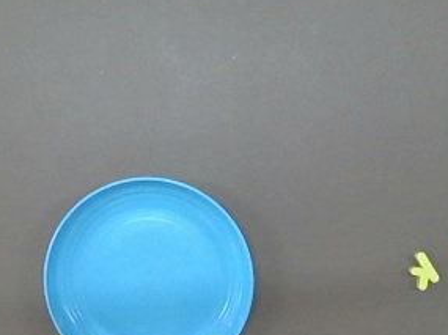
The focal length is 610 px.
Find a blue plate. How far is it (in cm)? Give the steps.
Position in the image: (148, 279)
Edges: (43, 280), (253, 280)
Size in pixels = 253 - 43 = 210 px
Physical size ≈ 19.8 cm
Depth = focal length * physical size / size in pixels = 610 * 19.8 / 210 = 57.5 cm
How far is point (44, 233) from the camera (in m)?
0.596
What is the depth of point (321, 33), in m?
0.562
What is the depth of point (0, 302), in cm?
60.7
